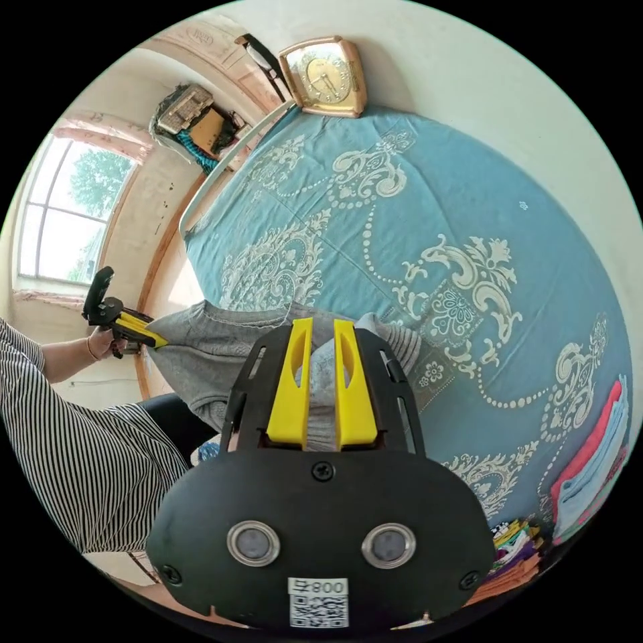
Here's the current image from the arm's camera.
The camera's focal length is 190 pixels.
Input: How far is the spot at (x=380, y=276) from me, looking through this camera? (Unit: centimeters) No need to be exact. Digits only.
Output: 37
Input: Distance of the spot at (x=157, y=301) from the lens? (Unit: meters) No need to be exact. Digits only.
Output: 2.24
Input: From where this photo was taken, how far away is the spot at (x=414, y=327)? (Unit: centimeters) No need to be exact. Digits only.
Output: 34
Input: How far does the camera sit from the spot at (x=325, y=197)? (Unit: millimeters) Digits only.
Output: 448
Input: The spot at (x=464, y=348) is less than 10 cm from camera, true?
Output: No.
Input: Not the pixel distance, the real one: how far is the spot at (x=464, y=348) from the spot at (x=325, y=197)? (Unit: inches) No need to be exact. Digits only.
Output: 20
